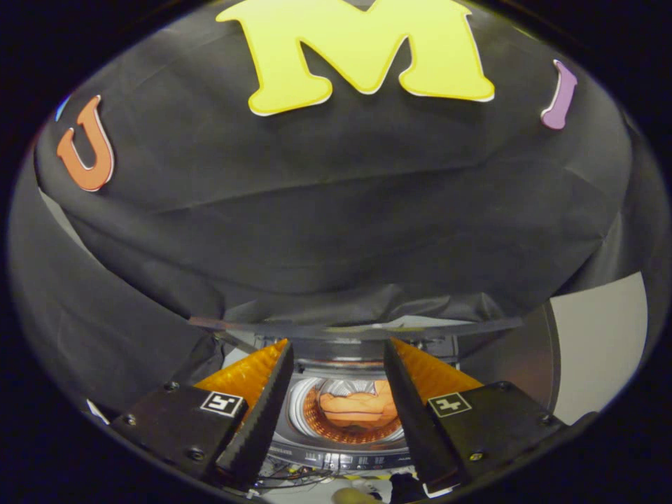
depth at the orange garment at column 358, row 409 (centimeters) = 56.2
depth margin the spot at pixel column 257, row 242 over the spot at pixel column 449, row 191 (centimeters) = 14.0
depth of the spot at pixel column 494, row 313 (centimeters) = 89.1
